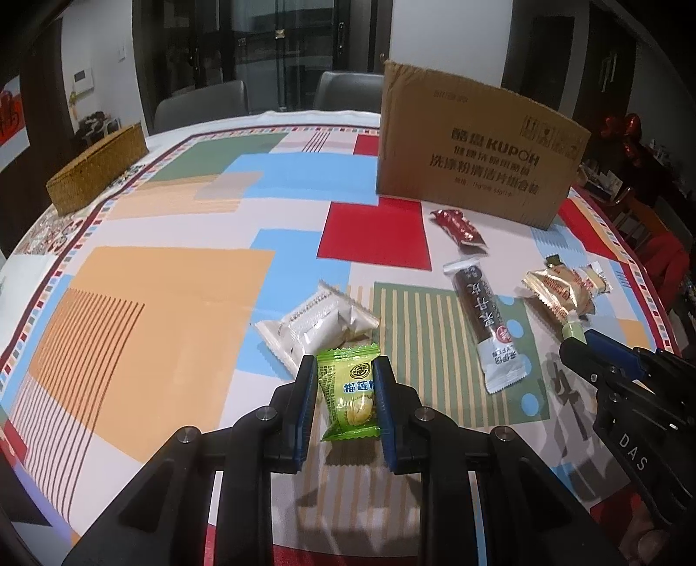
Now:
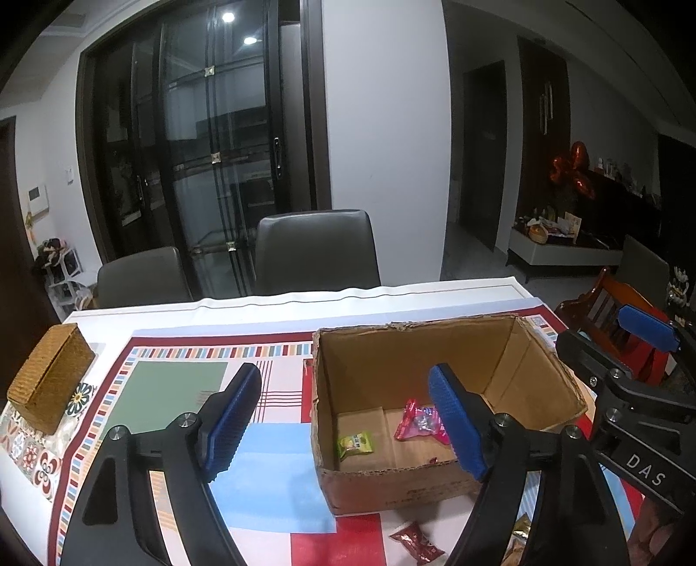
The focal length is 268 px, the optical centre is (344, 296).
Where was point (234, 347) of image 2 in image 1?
[295, 127]
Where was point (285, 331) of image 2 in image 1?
[342, 123]
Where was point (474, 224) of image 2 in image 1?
hidden
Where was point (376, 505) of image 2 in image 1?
[422, 165]
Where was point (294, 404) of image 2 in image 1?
[348, 147]
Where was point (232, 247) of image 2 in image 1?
hidden
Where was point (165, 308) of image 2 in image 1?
[227, 120]
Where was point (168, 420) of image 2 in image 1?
[224, 158]
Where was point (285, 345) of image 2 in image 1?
[342, 128]
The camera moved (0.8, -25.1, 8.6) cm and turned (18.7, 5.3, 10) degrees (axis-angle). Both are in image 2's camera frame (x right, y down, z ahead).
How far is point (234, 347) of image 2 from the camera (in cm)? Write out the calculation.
In image 1: (295, 127)
Lens distortion: too large to triangulate
Depth ≈ 45.7 cm
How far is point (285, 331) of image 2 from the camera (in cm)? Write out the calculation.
In image 1: (342, 123)
Lens distortion: too large to triangulate
Depth ≈ 49.1 cm
